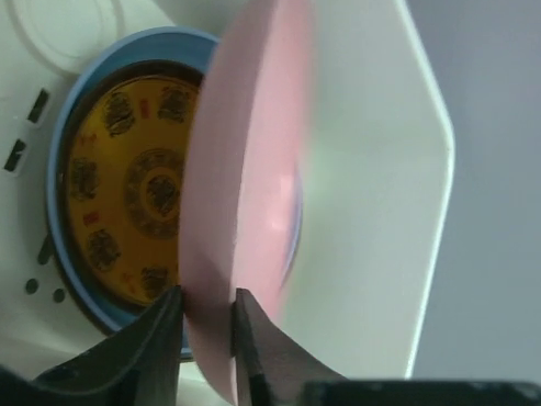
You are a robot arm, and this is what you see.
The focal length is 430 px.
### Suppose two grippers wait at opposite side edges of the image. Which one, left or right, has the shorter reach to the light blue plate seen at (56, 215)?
Left

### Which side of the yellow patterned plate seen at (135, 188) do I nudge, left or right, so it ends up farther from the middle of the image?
Right

